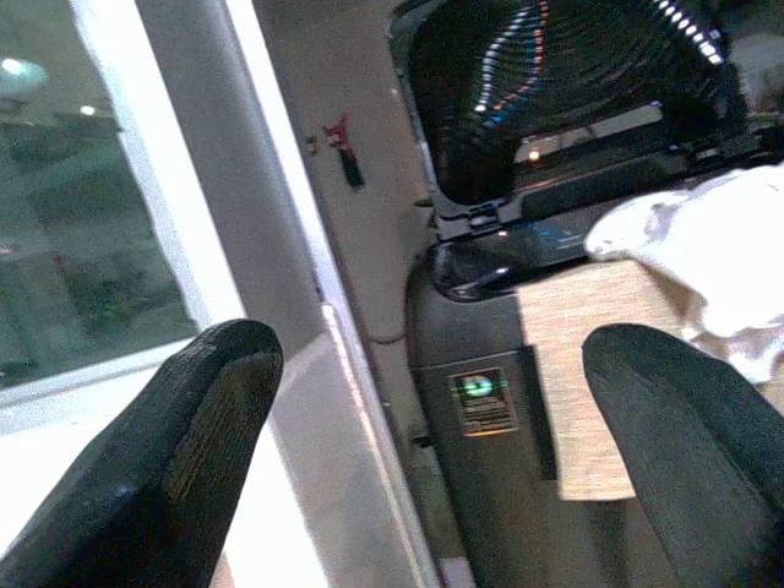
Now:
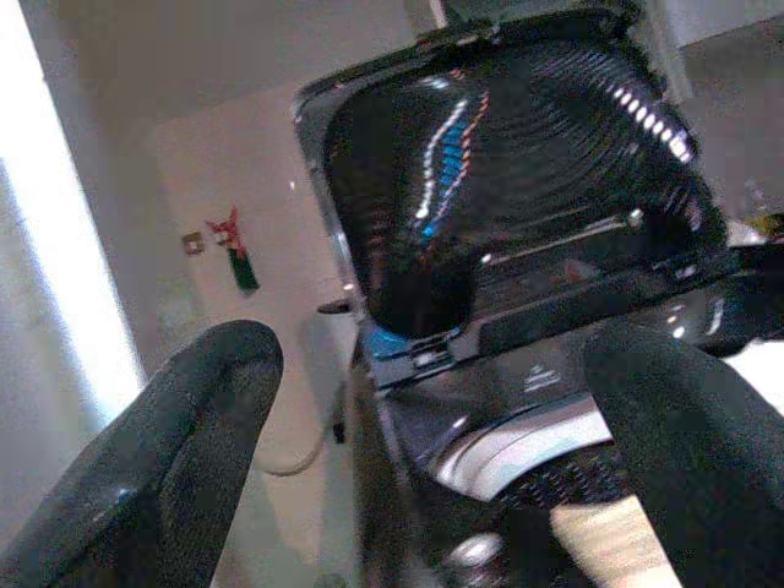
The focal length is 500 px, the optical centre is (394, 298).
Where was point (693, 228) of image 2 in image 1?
[720, 115]
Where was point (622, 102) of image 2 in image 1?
[660, 6]
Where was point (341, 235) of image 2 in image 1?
[420, 128]
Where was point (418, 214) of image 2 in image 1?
[476, 108]
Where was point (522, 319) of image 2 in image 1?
[558, 192]
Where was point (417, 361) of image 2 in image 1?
[472, 222]
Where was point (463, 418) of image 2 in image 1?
[507, 266]
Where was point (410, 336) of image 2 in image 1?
[468, 202]
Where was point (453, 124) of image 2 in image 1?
[511, 34]
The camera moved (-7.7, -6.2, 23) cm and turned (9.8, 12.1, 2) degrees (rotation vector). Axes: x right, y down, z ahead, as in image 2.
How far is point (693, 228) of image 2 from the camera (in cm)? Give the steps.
In image 1: (720, 115)
Lens distortion: small
With the camera's turn undone = (720, 115) rotated by (-9.8, -12.1, -2) degrees = (571, 212)
Parallax in x = 571 - 693 = -122 px
Pixels from centre = 571 - 394 = 177 px
Depth = (focal length × move right - pixels from centre × move ahead) / parallax = (500 × (-7.7) - 177 × 23) / (-122) = (-3850 - 4071) / (-122) = -7921 / (-122) = 64.9 cm
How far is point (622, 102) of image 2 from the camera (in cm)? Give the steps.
In image 1: (660, 6)
Lens distortion: small
With the camera's turn undone = (660, 6) rotated by (-9.8, -12.1, -2) degrees = (515, 123)
Parallax in x = 515 - 622 = -107 px
Pixels from centre = 515 - 394 = 121 px
Depth = (focal length × move right - pixels from centre × move ahead) / parallax = (500 × (-7.7) - 121 × 23) / (-107) = (-3850 - 2783) / (-107) = -6633 / (-107) = 62.0 cm
